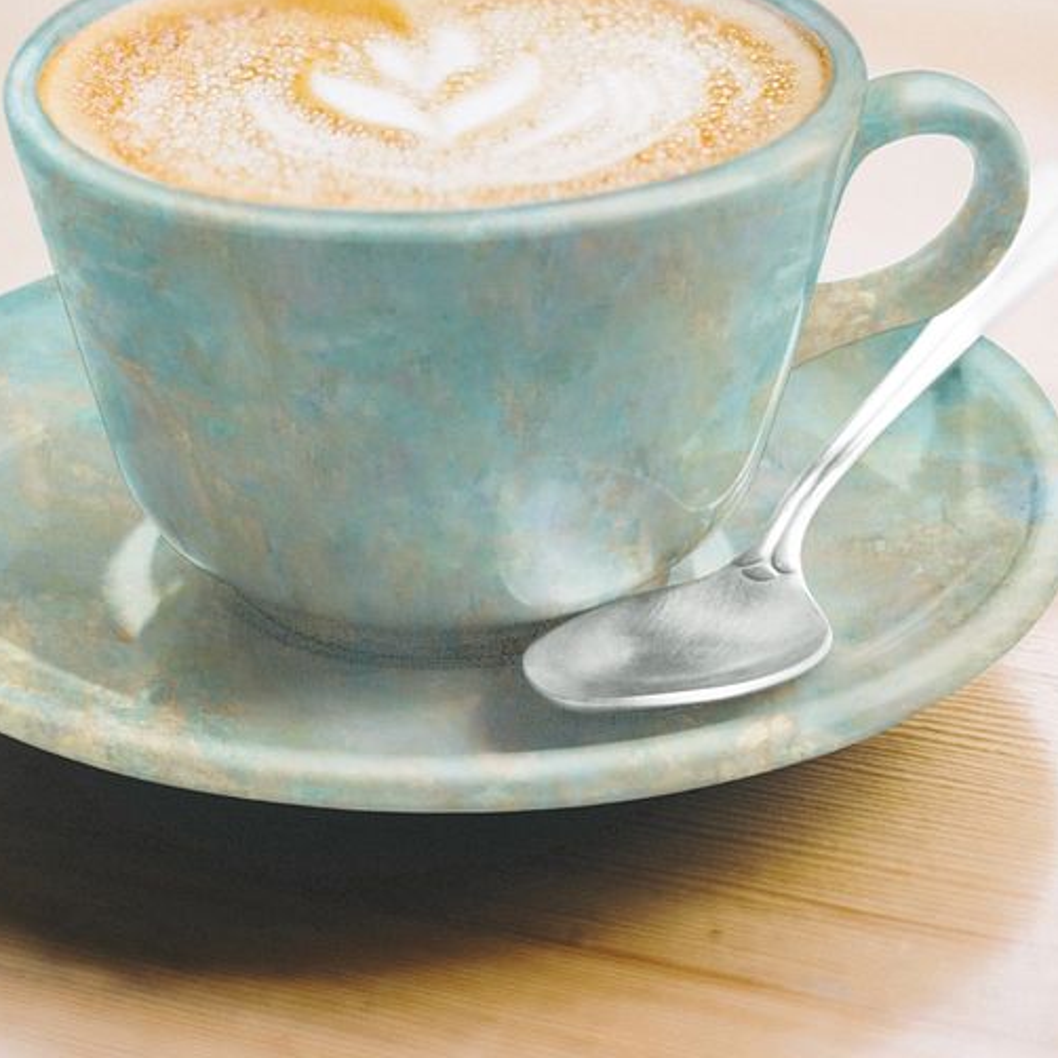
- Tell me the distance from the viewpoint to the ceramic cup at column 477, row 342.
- 42.6 centimetres
